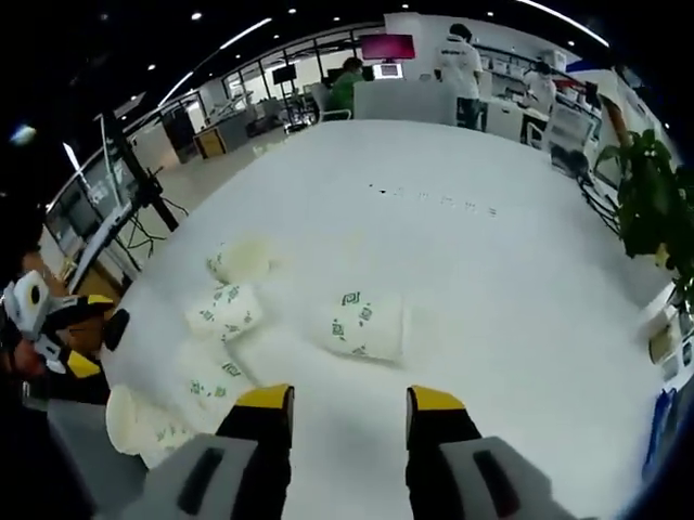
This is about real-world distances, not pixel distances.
The direct distance between the point at <273, 129> and the point at <489, 185> works out to 532 centimetres.
The direct distance between the point at <279, 280> and the point at <184, 173> works out to 532 centimetres.
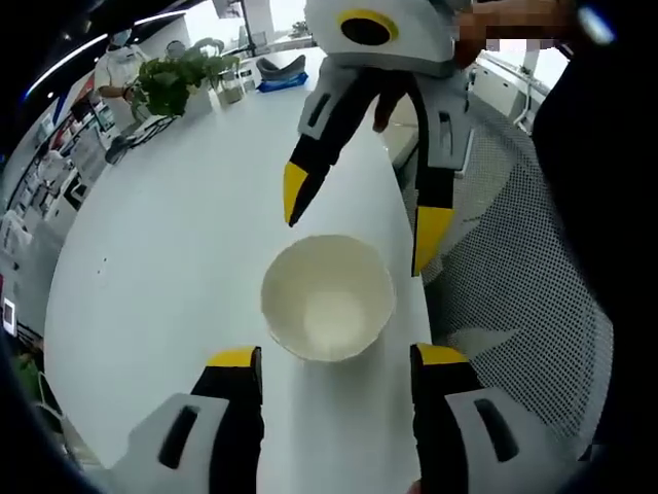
The direct distance between the point at <253, 80> and the point at <353, 226> works out to 74 centimetres.
The direct distance between the point at <275, 365> and the point at <487, 238> works out to 28 centimetres.
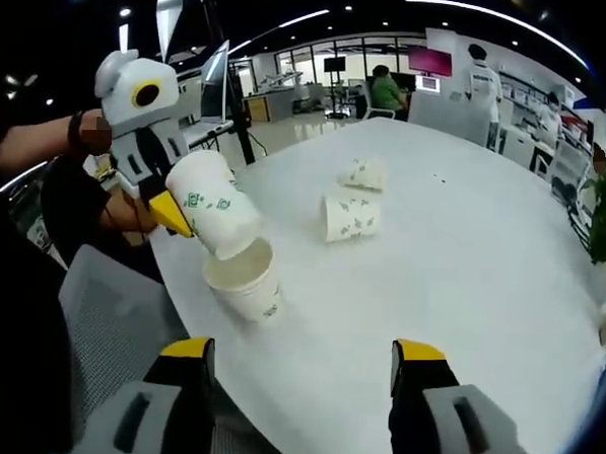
The direct distance between the point at <196, 160> and the point at <263, 295> works out to 14 centimetres.
The direct distance between the point at <264, 296> and the point at <445, 87> works out to 445 centimetres.
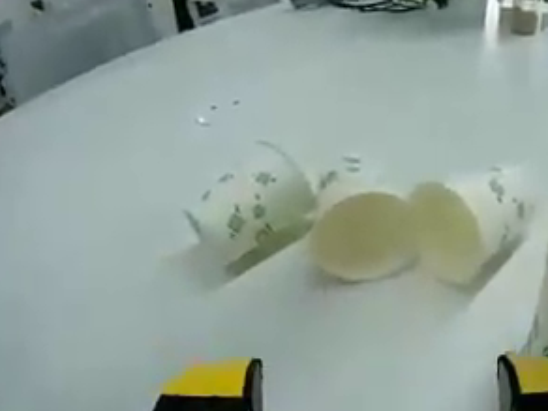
The direct distance between the point at <368, 395> and the point at <419, 203> works out to 13 centimetres.
The direct distance between the point at <72, 40> and the point at <547, 81> works out to 107 centimetres.
